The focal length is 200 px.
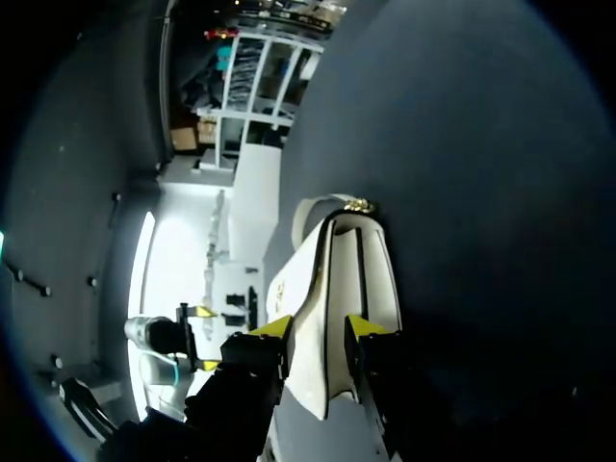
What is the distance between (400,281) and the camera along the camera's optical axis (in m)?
0.12

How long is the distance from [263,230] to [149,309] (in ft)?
9.77

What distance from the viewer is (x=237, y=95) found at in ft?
6.43

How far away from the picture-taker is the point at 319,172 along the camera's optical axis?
29.4 cm

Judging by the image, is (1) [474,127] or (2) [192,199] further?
(2) [192,199]

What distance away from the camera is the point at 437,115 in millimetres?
97

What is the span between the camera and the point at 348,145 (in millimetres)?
210

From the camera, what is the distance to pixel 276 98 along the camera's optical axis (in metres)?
2.25

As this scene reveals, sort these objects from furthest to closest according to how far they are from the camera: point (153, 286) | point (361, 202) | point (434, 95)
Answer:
point (153, 286) → point (361, 202) → point (434, 95)

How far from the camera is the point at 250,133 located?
3230 millimetres

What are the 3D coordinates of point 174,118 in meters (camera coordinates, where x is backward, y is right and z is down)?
(-2.351, -2.423, -2.023)

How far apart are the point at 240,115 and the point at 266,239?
246.7cm

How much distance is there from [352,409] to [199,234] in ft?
11.05

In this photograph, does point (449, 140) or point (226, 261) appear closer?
point (449, 140)

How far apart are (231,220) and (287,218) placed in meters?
0.18

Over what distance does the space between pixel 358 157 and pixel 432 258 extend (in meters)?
0.13

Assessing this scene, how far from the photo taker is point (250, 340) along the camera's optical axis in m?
0.08

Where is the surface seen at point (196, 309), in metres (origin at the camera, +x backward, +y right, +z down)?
(-0.312, -0.224, 0.130)

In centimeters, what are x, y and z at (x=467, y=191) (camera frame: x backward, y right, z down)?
(-8.2, 7.7, -2.5)

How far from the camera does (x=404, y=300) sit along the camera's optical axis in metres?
0.12

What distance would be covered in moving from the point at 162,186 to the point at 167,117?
4.109ft

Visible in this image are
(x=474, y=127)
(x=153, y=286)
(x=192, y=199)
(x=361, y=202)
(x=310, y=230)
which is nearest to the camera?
(x=474, y=127)

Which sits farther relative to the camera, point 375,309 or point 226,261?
point 226,261
